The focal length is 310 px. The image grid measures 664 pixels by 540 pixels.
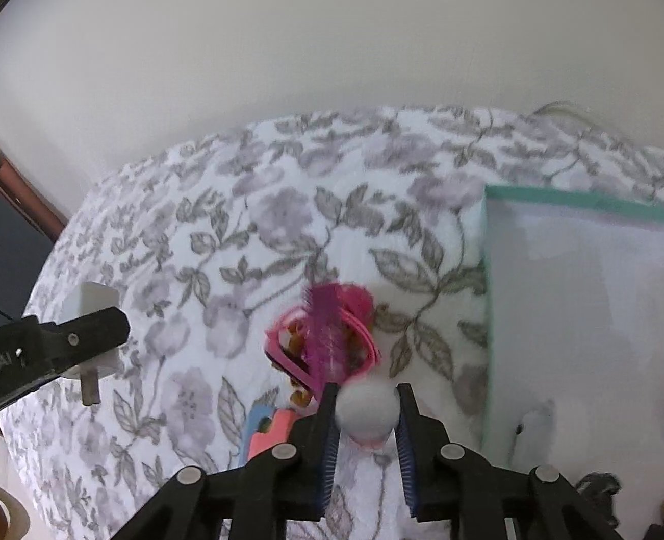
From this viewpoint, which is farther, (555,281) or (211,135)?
(211,135)

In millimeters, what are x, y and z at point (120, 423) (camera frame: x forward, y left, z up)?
(233, 217, -142)

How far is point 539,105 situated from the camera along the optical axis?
30.2 cm

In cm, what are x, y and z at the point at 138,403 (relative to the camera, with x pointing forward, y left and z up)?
(23.8, 18.8, -11.8)

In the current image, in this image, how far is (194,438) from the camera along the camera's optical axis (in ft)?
0.670

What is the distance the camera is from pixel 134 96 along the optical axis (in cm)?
46.2

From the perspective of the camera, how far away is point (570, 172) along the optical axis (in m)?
0.231

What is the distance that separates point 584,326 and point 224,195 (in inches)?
14.91

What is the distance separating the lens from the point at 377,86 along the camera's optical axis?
0.370 meters

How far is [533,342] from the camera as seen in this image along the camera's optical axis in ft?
0.548

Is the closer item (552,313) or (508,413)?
(508,413)

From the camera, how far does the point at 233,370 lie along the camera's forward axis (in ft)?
0.741

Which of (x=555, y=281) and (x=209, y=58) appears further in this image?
(x=209, y=58)

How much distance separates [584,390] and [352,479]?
15.9cm

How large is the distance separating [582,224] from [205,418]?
1.122 ft

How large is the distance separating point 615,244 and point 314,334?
247 millimetres

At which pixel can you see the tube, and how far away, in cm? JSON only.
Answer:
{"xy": [367, 409], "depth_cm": 8.1}

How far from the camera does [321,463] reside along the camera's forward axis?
0.071 metres
